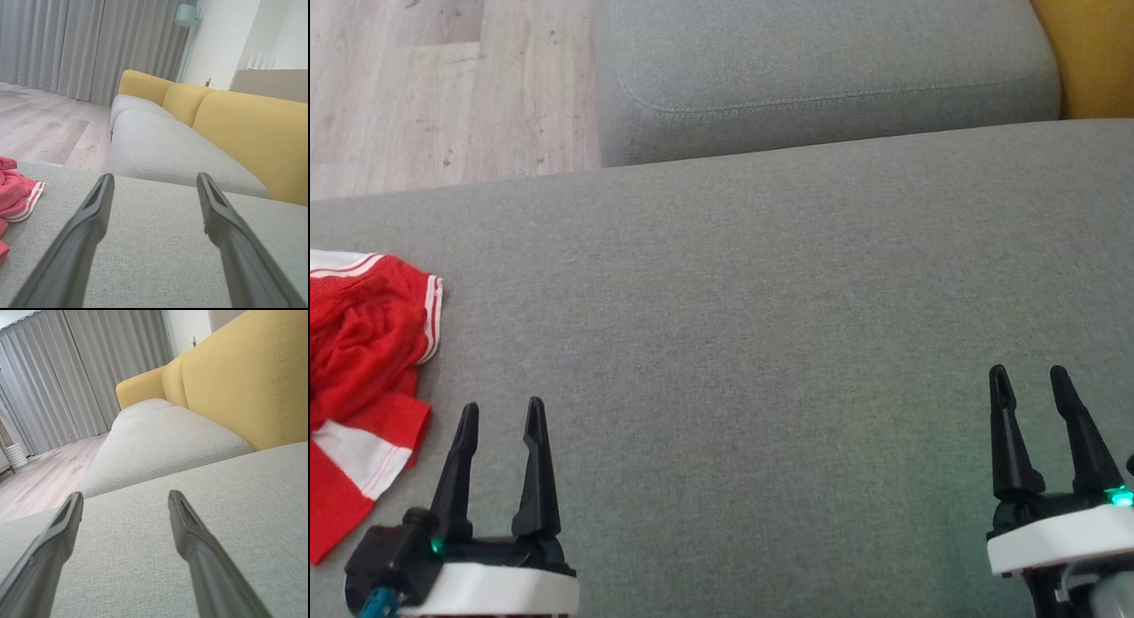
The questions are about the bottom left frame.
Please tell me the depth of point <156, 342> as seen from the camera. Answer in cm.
333.8

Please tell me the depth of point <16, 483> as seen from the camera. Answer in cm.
220.6

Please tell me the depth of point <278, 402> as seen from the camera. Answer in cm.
56.4

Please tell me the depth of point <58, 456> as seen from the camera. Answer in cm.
293.9

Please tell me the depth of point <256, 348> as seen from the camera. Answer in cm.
57.3

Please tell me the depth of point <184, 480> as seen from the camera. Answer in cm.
42.8

